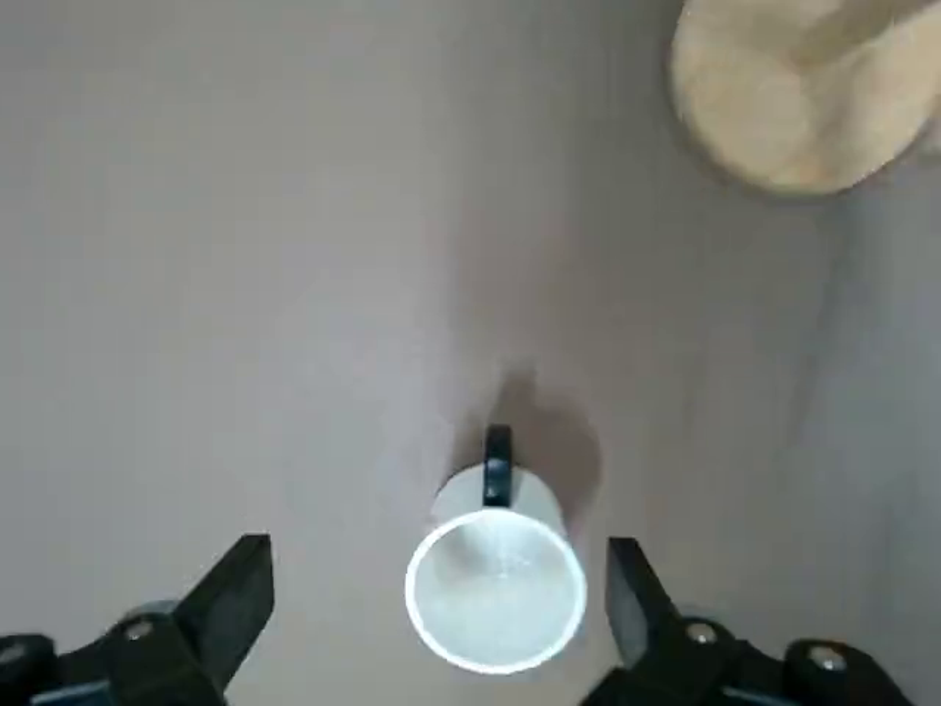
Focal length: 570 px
Query: How far sideways must you move the gripper to be aligned with the white mug at <497, 586>?
Result: right by 2.0 centimetres
Query: Along the gripper's pointing direction, how far is the fingertip plane from the white mug at <497, 586>?
Result: 18.5 centimetres
